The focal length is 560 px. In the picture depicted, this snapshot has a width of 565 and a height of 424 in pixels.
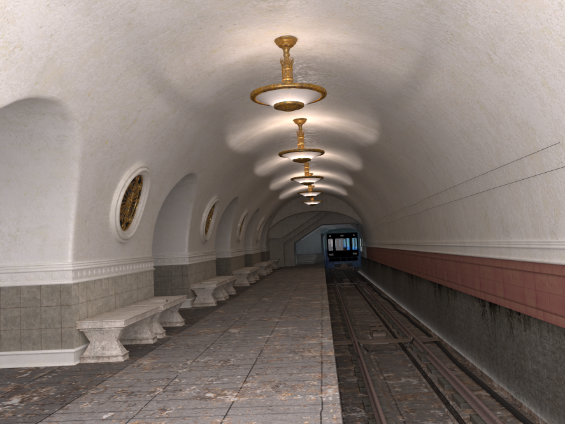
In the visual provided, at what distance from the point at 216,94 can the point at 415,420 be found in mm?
5589

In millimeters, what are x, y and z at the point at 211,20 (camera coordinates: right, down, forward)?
(-796, -2161, 6358)

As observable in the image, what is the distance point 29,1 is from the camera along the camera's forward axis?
437cm

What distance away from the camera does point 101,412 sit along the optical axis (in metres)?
4.77

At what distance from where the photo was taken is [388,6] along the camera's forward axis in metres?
5.92

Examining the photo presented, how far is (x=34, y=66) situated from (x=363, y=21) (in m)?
3.60

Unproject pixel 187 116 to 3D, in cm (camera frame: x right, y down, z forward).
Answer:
(-149, -151, 892)

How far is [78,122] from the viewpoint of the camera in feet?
20.4

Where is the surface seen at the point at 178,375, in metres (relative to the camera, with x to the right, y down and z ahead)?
(-1.10, 1.72, 6.00)

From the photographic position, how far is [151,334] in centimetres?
821

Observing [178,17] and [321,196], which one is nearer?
[178,17]

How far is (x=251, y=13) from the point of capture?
21.2ft

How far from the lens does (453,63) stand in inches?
251

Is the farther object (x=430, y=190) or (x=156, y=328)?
(x=430, y=190)

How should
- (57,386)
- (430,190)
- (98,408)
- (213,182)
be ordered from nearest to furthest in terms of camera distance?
(98,408) < (57,386) < (430,190) < (213,182)

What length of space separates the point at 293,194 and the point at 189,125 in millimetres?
19559

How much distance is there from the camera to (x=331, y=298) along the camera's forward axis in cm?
2345

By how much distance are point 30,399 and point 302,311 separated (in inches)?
250

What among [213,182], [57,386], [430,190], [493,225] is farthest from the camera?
[213,182]

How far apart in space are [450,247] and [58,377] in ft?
24.8

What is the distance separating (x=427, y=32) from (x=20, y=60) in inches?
160

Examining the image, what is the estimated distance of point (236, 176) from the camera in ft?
50.6
